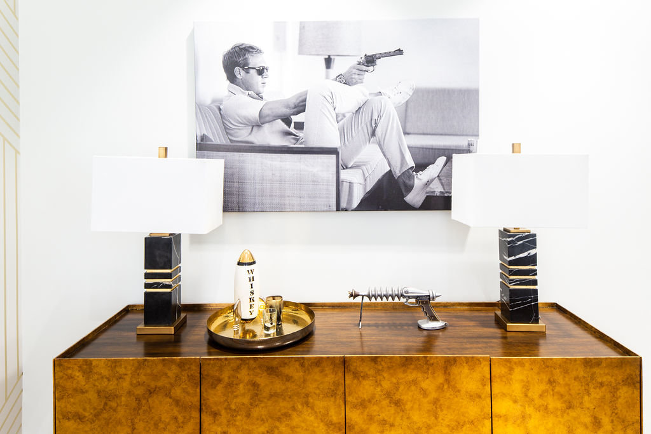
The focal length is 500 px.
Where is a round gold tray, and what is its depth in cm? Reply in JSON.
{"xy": [255, 329], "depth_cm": 181.6}
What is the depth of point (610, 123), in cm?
209.9
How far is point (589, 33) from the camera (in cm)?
209.0
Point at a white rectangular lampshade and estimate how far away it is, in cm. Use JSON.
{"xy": [520, 190], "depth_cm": 172.4}
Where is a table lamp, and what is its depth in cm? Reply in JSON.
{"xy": [158, 215], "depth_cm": 173.5}
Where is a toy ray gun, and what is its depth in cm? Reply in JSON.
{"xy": [409, 300], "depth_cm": 189.9}
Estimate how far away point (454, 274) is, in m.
2.152
